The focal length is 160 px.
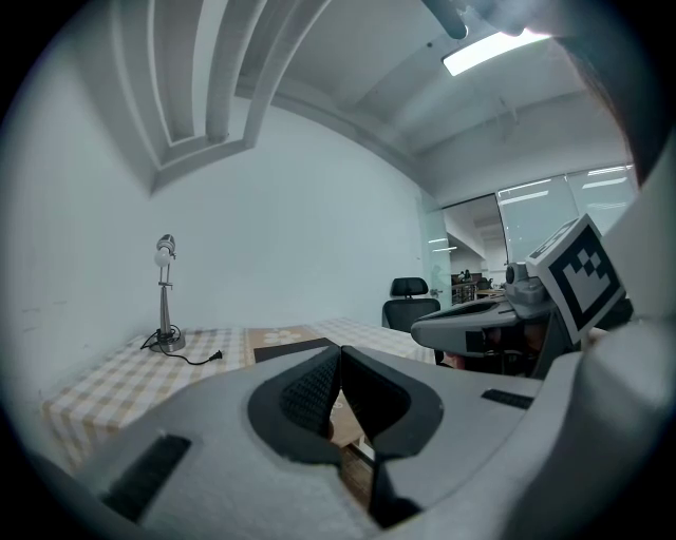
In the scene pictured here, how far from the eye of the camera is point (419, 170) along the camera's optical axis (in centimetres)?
245.4

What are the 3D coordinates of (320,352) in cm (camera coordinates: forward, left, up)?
(9.4, 1.1, -5.4)

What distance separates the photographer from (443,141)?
2016 mm

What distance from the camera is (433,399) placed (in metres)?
0.044

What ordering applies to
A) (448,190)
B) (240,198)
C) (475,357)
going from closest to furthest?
(475,357), (240,198), (448,190)

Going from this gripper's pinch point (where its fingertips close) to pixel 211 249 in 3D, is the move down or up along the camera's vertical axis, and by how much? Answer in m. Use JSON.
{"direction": "up", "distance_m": 0.154}

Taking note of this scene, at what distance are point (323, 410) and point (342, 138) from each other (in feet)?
5.873

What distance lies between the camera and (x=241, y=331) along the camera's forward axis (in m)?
0.701

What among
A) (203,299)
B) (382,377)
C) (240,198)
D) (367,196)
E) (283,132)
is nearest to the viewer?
(382,377)

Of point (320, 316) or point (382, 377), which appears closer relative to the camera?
point (382, 377)

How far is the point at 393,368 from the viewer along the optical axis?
0.071 metres

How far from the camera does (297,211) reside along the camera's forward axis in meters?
0.968

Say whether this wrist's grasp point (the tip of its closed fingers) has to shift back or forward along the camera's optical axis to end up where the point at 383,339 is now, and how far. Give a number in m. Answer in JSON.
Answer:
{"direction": "forward", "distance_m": 0.548}

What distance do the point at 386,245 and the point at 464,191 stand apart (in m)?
1.970

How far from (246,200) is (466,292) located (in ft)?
18.122

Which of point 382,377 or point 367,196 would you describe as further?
point 367,196

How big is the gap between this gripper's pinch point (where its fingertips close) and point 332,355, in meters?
0.022

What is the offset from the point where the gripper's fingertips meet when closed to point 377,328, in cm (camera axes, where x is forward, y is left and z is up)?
(71.0, -20.8, -27.0)

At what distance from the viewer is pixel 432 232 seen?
202.3 cm

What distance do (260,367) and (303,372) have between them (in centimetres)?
2.4

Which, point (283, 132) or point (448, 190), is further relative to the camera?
point (448, 190)

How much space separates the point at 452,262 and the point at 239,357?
592.7 cm

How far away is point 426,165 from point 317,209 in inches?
106.02

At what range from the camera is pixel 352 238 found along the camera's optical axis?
120.1 centimetres

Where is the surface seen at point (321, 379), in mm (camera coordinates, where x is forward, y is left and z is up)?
(77, 9, -61)

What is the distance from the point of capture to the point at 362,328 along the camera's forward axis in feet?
2.697

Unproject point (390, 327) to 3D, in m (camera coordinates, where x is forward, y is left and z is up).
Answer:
(1.258, -0.441, -0.493)
